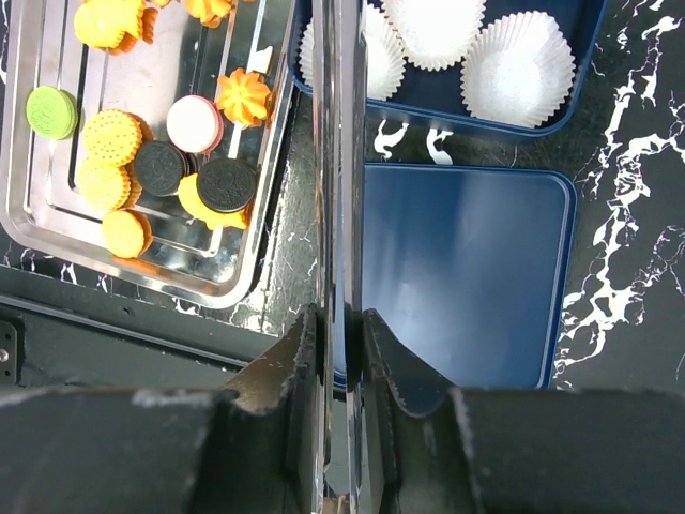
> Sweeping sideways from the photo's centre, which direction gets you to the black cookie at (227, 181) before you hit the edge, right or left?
Left.
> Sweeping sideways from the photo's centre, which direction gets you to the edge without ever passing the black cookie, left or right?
Right.
